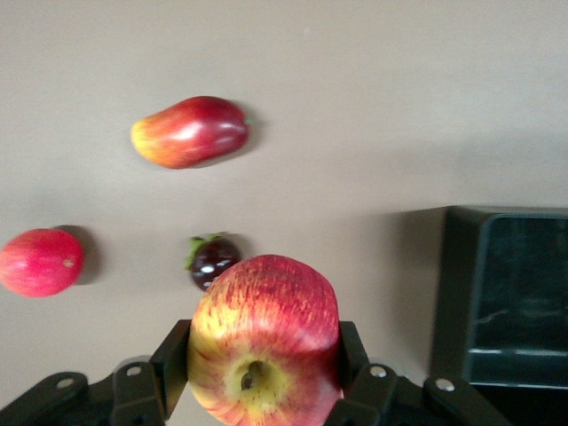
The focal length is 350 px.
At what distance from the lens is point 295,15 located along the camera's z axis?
0.354 metres

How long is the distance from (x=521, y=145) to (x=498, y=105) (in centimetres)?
5.0

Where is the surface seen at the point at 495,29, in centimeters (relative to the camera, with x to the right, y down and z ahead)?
(21.2, -19.0, 34.6)

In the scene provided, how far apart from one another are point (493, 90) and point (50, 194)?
511 millimetres

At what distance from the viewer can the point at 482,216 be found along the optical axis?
29.5 centimetres

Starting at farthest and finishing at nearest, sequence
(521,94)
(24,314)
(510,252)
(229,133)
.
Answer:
(24,314)
(510,252)
(521,94)
(229,133)

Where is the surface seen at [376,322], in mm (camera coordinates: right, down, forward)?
(108, 128, 414)

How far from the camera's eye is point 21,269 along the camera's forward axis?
0.354 m

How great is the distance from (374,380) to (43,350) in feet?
1.650

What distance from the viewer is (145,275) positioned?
1.376 ft

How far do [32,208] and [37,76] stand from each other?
0.497 ft

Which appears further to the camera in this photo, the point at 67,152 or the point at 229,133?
the point at 67,152

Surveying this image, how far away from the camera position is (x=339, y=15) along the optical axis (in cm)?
35.2

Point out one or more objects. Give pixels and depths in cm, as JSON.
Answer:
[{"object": "small dark fruit", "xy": [211, 261], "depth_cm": 35.9}, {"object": "apple", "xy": [264, 342], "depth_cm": 13.0}]

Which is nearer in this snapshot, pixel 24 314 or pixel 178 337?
pixel 178 337

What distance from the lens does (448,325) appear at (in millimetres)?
360

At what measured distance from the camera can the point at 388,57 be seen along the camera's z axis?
35.6 cm

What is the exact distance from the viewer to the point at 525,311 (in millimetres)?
400
